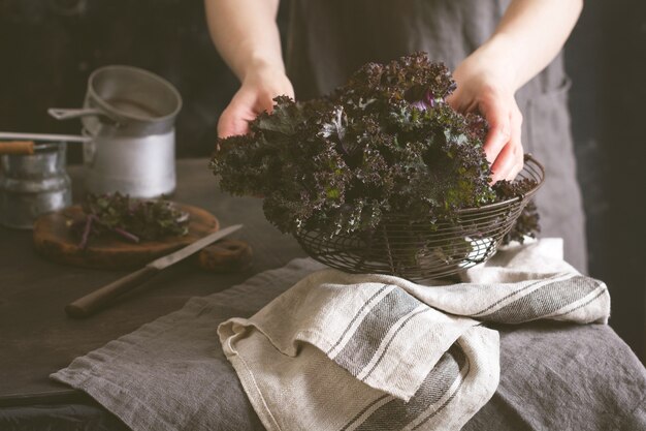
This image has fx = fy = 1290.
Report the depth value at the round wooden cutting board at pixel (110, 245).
1.63 metres
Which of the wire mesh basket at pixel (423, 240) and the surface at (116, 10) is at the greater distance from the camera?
The surface at (116, 10)
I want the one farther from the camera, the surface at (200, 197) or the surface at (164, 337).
The surface at (200, 197)
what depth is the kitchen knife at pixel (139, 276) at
1.51 metres
